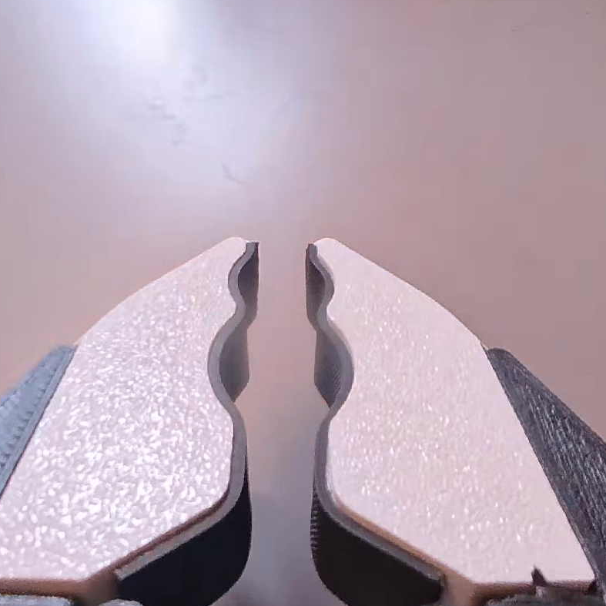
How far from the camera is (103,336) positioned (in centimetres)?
9.6

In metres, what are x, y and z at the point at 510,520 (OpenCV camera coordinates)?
(0.023, 0.024, 0.071)

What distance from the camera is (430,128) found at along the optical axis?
8.53 inches

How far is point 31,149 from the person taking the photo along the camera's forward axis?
0.725ft

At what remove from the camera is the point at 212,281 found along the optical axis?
0.11m

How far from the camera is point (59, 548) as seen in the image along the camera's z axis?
6.6 cm

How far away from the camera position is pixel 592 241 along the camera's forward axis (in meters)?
0.19

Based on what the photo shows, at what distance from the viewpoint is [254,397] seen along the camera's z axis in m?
0.17

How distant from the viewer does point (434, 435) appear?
0.269ft

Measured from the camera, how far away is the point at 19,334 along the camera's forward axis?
0.598 feet
